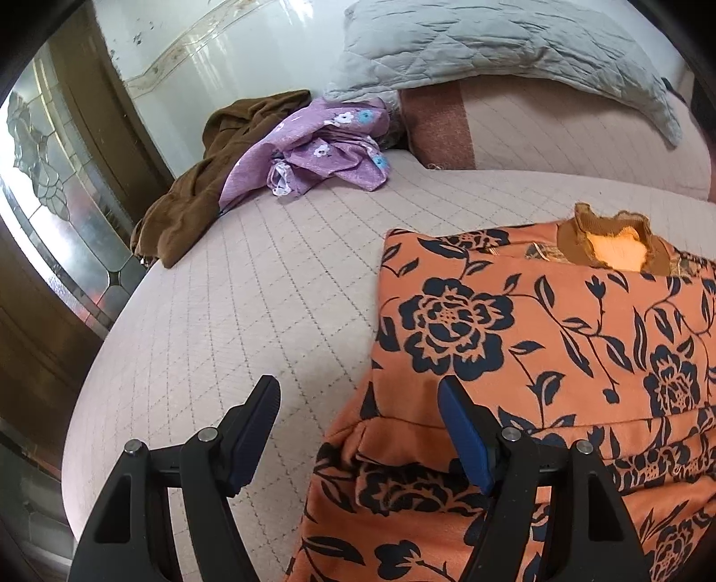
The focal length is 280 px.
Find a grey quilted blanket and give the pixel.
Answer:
(492, 49)

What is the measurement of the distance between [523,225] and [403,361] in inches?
7.26

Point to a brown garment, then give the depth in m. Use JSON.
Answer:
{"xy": [202, 179], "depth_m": 0.416}

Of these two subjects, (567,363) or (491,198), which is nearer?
(567,363)

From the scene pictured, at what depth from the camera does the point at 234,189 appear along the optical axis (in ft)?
1.292

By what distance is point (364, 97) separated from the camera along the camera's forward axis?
1.015 feet

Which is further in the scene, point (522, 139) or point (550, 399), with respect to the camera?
point (522, 139)

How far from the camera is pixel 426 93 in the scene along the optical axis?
1.061ft

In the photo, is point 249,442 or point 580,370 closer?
point 249,442

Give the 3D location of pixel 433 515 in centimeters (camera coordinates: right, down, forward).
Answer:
(3.7, 10.2, 10.3)

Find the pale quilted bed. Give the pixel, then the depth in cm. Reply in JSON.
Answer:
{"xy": [269, 291], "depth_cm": 27.2}

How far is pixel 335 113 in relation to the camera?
0.309m

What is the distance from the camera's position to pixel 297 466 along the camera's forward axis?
0.151 meters

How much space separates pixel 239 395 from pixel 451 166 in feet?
1.393

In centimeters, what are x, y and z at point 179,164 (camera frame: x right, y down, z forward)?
(-65.3, -52.5, 75.3)

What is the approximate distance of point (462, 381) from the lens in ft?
0.450

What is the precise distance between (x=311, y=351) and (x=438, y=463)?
0.128 meters

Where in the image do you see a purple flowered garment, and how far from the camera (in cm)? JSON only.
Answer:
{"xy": [322, 148], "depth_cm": 32.5}

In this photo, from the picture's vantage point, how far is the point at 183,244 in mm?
400

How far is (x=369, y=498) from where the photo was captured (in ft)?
0.364

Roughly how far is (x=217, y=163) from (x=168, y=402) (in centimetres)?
43.4
